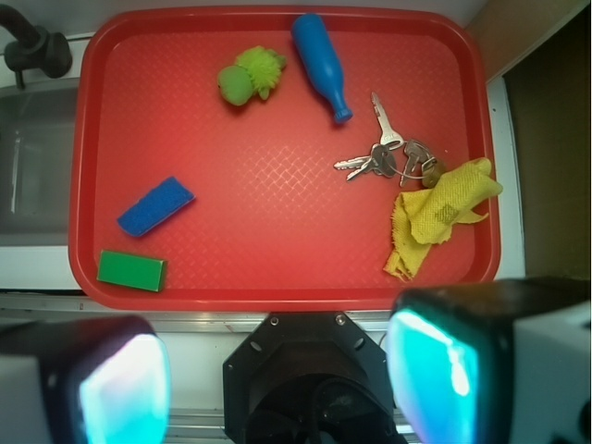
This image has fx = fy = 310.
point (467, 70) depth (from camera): 30 centimeters.
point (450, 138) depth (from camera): 30 centimeters.
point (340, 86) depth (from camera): 29 centimeters.
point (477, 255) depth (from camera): 29 centimeters.
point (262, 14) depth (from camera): 29 centimeters.
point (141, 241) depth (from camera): 29 centimeters.
